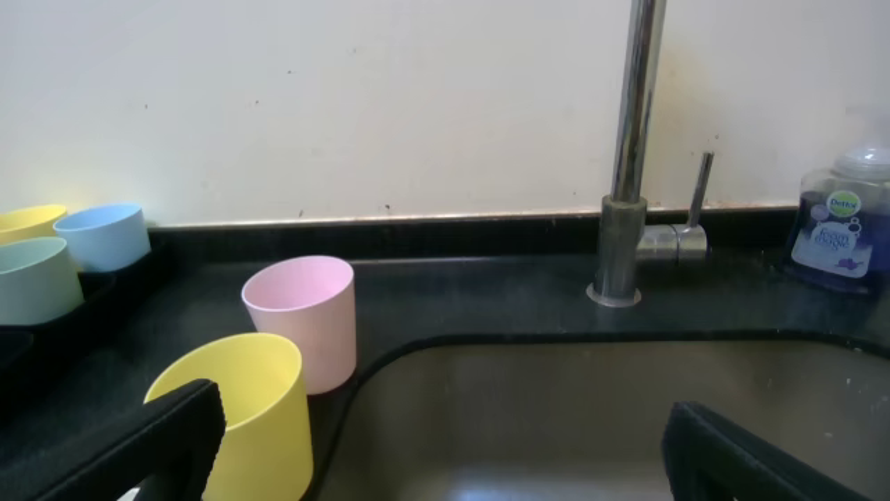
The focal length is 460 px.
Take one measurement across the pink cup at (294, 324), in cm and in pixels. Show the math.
Real size ≈ 6.6 cm
Edge pixels: (254, 326), (354, 323)
Size in pixels = √((354 - 254)² + (326 - 323)²) = 100 px
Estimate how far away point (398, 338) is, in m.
0.386
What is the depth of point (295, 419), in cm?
23.3
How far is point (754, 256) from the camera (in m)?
0.480
